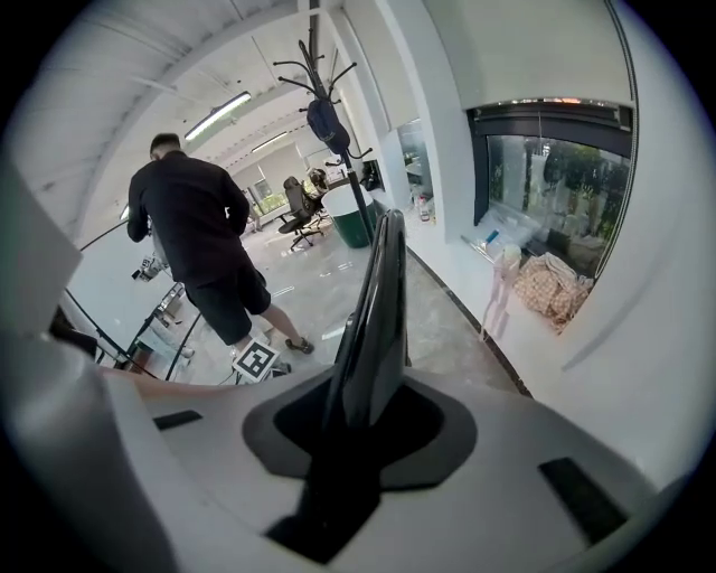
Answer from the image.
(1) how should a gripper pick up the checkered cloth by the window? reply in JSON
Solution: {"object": "checkered cloth", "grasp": "pinch a raised fold from above", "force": "light", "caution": "lift slowly so it doesn't drag nearby items off the sill"}
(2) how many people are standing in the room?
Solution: One person is standing in view, with their back to the camera.
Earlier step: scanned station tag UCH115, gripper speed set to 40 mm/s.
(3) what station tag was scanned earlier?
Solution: The scanned station tag was UCH115.
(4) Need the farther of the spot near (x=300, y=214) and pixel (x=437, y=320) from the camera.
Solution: spot near (x=300, y=214)
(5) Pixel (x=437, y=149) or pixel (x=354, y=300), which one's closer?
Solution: pixel (x=437, y=149)
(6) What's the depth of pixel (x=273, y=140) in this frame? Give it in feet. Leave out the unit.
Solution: 13.0
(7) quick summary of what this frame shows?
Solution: A fisheye view of a bright office with a person in dark clothes facing away, a coat rack with a bag on it, a desk area behind, and a window on the right with a bundled cloth on its sill.
